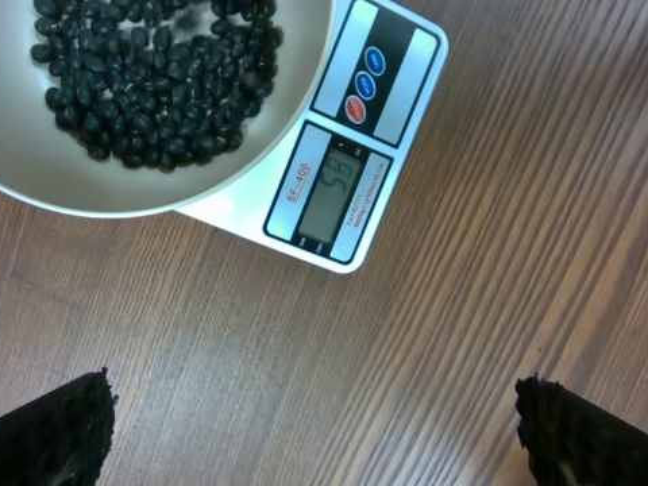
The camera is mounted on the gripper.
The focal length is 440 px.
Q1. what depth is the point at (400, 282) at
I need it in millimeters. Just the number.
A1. 278

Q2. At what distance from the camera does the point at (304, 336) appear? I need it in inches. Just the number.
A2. 11.0

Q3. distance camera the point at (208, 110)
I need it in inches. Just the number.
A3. 8.6

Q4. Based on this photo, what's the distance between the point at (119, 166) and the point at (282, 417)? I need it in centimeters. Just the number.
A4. 18.1

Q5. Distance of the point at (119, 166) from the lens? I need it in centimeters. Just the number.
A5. 21.7

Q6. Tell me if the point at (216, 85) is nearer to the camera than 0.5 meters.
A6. yep

